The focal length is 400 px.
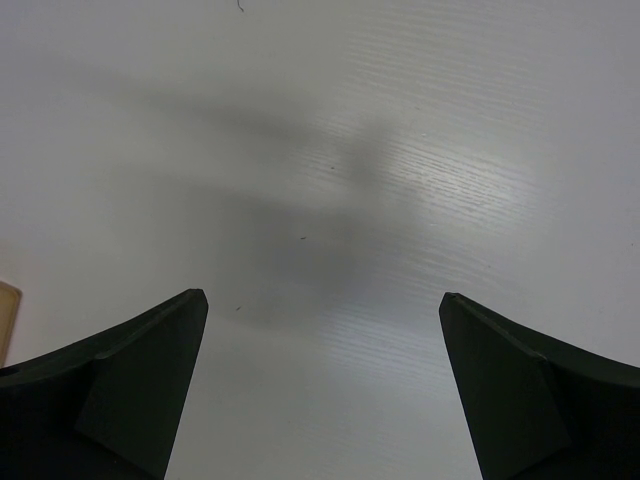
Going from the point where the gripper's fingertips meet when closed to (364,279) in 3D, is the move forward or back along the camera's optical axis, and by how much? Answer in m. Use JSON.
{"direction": "forward", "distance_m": 0.109}

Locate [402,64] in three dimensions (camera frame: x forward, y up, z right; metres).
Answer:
(0.228, 0.105, 0.044)

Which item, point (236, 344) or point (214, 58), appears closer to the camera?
point (214, 58)

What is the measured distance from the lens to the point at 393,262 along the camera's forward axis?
0.833 ft

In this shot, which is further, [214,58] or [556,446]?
[214,58]

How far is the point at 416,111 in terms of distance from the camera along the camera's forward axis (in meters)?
0.233

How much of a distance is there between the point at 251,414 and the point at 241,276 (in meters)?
0.106

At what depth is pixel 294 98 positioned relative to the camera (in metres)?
0.237

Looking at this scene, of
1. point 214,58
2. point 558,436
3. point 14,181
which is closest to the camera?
point 558,436

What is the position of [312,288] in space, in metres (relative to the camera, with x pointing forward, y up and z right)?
(0.262, -0.029, -0.010)

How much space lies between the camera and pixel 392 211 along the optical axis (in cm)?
24.7

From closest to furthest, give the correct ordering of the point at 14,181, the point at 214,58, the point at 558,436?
the point at 558,436 → the point at 214,58 → the point at 14,181

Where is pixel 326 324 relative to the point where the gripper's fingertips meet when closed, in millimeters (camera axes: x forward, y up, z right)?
(118, -32, 2)

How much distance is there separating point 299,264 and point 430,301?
0.292ft

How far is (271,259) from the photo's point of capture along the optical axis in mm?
261

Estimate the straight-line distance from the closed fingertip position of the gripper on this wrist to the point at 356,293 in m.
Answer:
0.114

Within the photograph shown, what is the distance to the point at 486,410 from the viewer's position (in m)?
0.107

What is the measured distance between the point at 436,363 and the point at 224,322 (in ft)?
0.486

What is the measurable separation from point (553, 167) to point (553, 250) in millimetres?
51

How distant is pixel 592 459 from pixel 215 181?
0.233m

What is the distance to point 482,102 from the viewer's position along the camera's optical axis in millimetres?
229

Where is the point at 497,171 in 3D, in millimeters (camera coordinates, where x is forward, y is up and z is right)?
(236, 44, 103)

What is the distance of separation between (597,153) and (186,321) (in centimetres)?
24.1

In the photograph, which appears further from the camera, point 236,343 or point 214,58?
point 236,343

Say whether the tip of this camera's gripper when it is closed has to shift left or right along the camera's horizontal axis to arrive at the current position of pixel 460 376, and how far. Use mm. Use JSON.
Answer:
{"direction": "right", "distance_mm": 46}

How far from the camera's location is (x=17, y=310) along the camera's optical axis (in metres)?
0.285

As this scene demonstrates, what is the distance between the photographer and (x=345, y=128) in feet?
0.783
